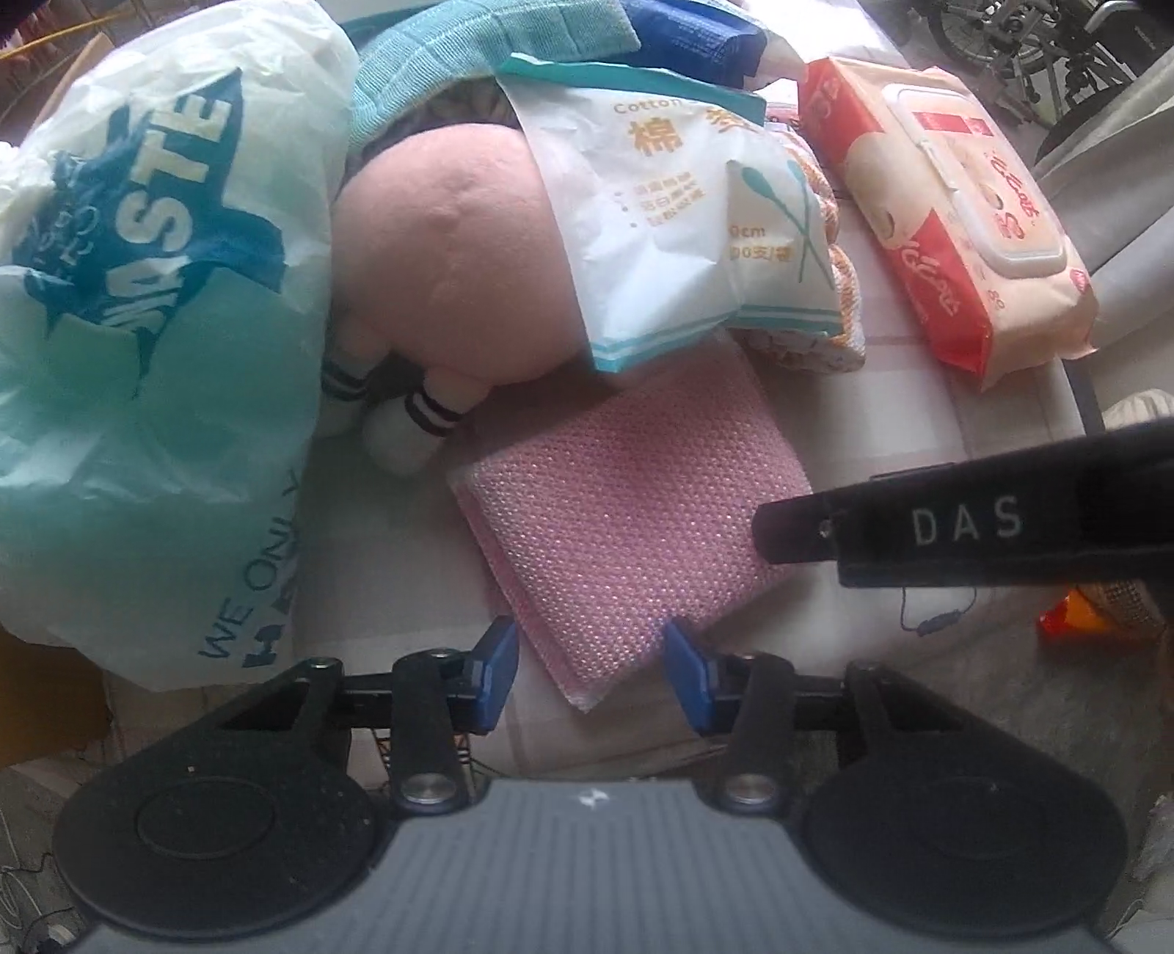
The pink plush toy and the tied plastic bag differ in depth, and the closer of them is the tied plastic bag.
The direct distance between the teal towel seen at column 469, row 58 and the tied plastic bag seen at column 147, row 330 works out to 14cm.
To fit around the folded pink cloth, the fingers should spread 11cm.
